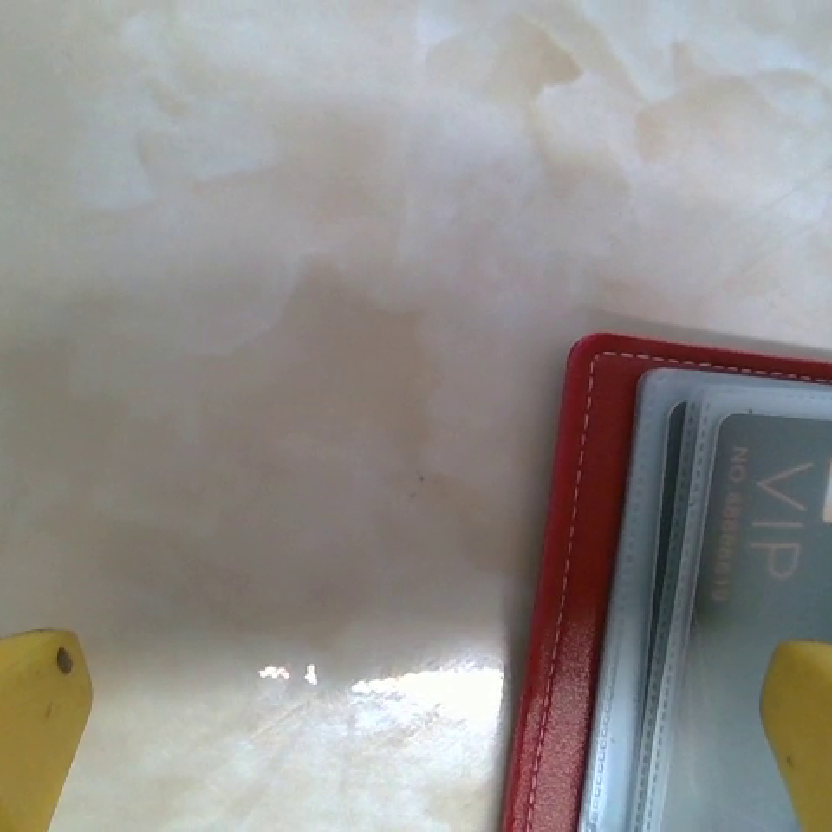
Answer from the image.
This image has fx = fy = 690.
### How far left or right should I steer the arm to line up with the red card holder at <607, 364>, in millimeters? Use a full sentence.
The left/right displacement of the red card holder at <607, 364> relative to the tool tip is 30 millimeters to the right.

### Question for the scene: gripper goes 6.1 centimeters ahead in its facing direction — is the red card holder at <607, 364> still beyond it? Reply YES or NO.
NO

